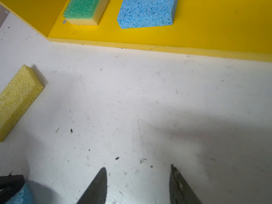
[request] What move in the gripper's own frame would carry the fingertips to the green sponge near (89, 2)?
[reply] left: 3.0 in; up: 4.7 in; forward: 7.6 in
